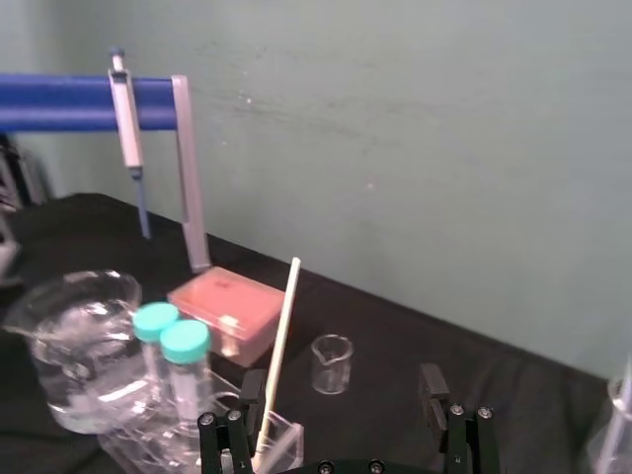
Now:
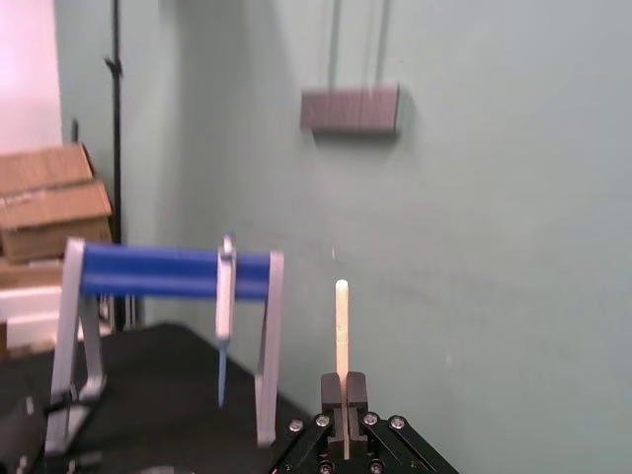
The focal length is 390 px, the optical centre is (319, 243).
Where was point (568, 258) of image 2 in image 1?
[473, 62]
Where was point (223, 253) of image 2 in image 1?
[114, 71]
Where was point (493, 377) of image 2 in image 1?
[410, 194]
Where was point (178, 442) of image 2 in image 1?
hidden
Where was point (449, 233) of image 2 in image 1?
[362, 55]
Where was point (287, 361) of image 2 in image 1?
[220, 224]
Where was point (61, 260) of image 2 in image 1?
out of view
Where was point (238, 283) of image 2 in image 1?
[140, 111]
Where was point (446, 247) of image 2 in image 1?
[360, 71]
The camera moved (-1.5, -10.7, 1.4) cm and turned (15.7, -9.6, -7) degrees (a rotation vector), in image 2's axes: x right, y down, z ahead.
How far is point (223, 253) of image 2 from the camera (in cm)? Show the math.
In image 1: (114, 71)
Lens distortion: small
With the camera's turn undone = (114, 71) rotated by (-15.7, 9.6, 7) degrees = (217, 178)
Shift in y = 178 - 253 = -75 px
Pixels from centre = 178 - 243 = -65 px
Depth = (focal length × move down - pixels from centre × move ahead) / shift = (390 × (-10.7) - (-65) × 1.4) / (-75) = (-4173 - (-91)) / (-75) = -4082 / (-75) = 54.4 cm
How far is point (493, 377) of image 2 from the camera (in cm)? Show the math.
In image 1: (410, 194)
Lens distortion: small
With the camera's turn undone = (410, 194) rotated by (-15.7, 9.6, 7) degrees = (483, 318)
Shift in y = 318 - 377 = -59 px
Pixels from centre = 318 - 243 = 75 px
Depth = (focal length × move down - pixels from centre × move ahead) / shift = (390 × (-10.7) - 75 × 1.4) / (-59) = (-4173 - 105) / (-59) = -4278 / (-59) = 72.5 cm
